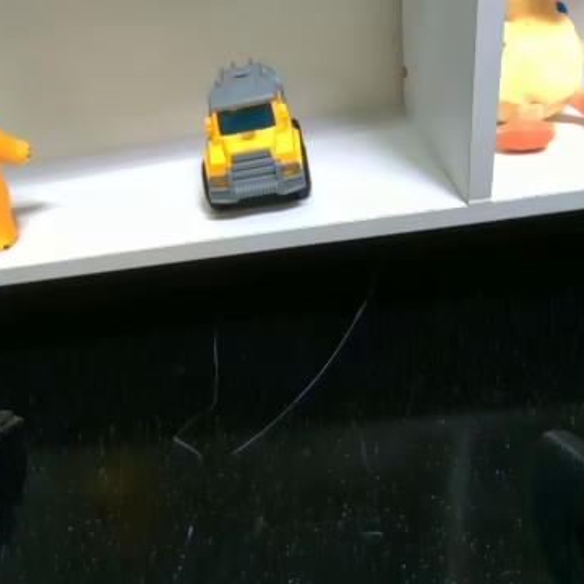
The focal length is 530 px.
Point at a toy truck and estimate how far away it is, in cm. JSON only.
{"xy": [253, 167], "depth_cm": 29.3}
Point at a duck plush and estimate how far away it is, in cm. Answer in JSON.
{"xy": [545, 49], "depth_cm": 32.2}
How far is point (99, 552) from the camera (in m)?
0.252
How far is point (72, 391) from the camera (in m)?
0.355
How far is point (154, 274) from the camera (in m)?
0.464
